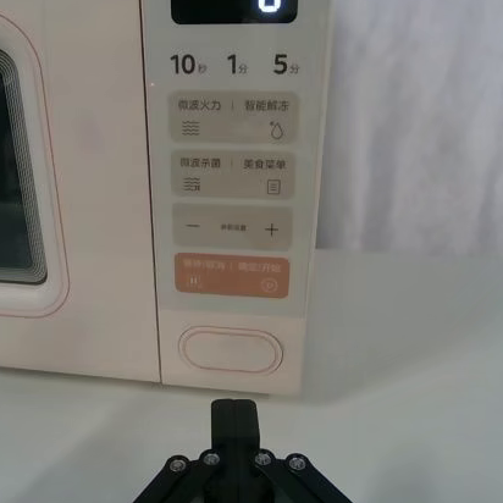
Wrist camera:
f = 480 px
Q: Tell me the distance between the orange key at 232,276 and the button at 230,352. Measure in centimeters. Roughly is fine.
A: About 5 cm apart.
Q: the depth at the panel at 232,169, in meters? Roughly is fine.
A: The depth is 0.22 m.
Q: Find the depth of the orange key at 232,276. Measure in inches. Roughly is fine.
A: Close to 10 in.
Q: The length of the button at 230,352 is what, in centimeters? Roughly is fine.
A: It comes to about 6 cm.
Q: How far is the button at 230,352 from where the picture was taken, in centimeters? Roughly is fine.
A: The camera is 27 cm from the button at 230,352.
